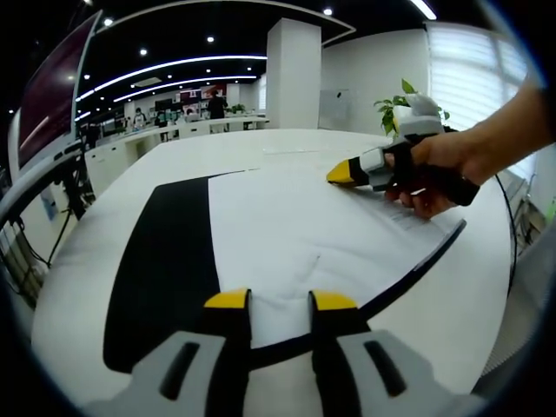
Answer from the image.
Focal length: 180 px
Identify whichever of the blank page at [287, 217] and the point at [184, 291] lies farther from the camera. the blank page at [287, 217]
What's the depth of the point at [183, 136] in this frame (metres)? 1.87 m
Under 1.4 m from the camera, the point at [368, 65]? no
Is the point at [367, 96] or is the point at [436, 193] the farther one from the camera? the point at [367, 96]
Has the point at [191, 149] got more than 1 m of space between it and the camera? no
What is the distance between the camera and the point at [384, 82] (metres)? 2.00 m
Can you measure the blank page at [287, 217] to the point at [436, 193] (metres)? 0.18 m
